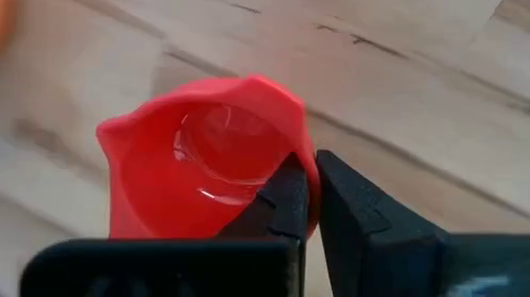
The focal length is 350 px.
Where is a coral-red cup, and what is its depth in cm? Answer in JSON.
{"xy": [198, 147], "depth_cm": 12.5}
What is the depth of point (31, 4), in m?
0.144
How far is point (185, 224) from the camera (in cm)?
11.4
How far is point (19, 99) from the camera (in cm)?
16.4
